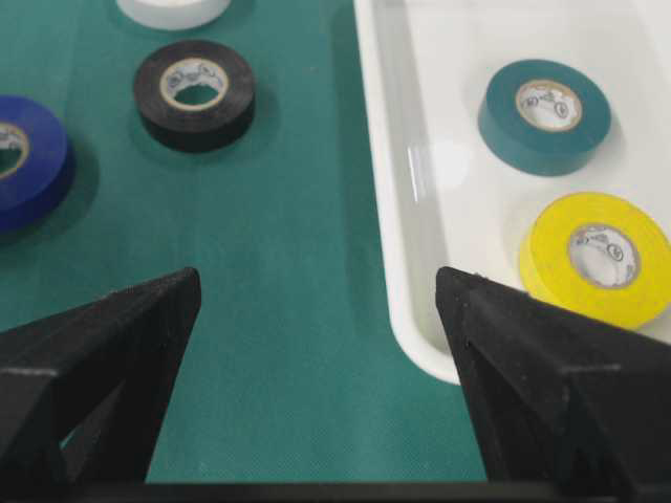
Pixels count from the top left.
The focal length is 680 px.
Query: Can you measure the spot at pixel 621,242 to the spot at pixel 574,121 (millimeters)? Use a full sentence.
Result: Measured point to point, the spot at pixel 621,242 and the spot at pixel 574,121 are 76 mm apart.
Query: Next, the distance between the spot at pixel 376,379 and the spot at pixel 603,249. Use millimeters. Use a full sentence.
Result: Measured in 3D, the distance from the spot at pixel 376,379 to the spot at pixel 603,249 is 136 mm.
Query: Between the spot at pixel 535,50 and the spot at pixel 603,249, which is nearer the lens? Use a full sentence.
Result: In the depth comparison of the spot at pixel 603,249 and the spot at pixel 535,50, the closer one is the spot at pixel 603,249.
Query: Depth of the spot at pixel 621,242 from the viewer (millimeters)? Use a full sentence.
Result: The spot at pixel 621,242 is at a depth of 343 mm.
